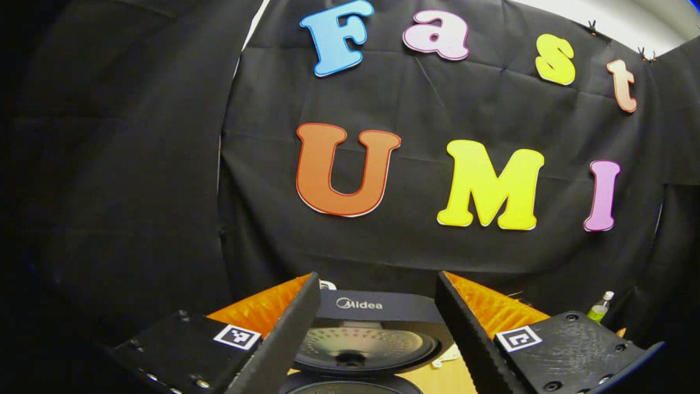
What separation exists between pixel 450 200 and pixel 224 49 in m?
0.94

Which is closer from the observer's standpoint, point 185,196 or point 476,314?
point 476,314

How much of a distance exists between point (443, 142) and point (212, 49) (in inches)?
32.83

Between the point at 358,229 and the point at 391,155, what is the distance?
10.92 inches

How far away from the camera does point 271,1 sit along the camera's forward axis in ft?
2.21

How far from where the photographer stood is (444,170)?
71.3cm

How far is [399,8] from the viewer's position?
0.64 meters

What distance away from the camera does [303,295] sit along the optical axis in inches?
4.98

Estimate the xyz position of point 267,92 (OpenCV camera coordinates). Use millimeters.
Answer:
(-294, -387, 742)

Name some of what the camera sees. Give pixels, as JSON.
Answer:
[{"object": "dark rice cooker", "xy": [359, 385]}]

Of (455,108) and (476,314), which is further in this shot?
(455,108)

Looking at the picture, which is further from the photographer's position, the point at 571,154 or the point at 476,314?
the point at 571,154

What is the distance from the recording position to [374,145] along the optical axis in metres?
0.74

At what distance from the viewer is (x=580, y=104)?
0.54 m

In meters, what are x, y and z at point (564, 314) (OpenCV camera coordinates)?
(0.083, 0.060, 0.062)

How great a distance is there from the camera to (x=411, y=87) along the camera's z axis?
69.5cm

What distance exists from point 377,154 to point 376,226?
0.25 metres

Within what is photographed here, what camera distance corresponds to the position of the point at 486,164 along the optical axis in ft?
2.24
